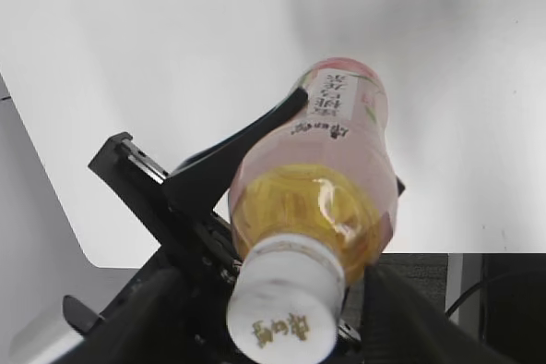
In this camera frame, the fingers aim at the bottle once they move up.
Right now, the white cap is 1.3 centimetres from the gripper tips.
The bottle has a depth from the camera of 13.6 centimetres.
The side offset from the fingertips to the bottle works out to 1.3 centimetres to the right.
